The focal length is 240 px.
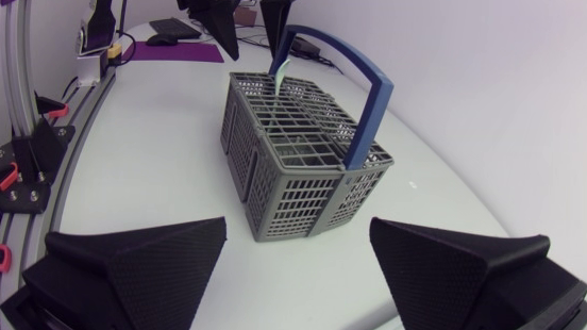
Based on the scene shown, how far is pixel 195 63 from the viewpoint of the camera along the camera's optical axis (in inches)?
25.56

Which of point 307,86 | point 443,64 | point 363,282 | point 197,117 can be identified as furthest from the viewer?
point 443,64

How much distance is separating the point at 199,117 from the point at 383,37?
77.7cm

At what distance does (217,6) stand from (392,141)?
0.557 metres

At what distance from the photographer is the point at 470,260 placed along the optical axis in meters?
0.042

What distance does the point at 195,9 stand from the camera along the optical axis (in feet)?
0.684

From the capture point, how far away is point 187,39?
0.853m

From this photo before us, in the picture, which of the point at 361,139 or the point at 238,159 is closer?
the point at 361,139

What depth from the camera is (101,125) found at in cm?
32.8

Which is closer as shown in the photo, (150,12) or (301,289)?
(301,289)

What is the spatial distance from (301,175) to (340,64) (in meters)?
1.008

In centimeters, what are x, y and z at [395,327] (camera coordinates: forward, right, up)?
(18.6, 10.0, -16.3)

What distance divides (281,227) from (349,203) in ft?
0.295

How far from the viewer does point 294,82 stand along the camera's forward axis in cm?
37.3

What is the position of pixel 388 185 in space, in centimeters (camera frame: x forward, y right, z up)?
(44.8, 18.6, -4.1)

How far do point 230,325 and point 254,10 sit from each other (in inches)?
96.96

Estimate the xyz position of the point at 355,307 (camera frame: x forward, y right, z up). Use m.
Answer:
(0.234, 0.069, -0.162)

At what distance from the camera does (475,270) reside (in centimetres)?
4.0

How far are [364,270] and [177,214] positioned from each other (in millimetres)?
242

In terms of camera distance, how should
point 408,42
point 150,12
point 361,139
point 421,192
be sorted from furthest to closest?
point 150,12 → point 408,42 → point 421,192 → point 361,139

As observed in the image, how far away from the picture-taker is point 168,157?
1.081ft

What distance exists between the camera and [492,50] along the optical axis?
455 millimetres

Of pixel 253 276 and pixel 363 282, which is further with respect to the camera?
pixel 363 282
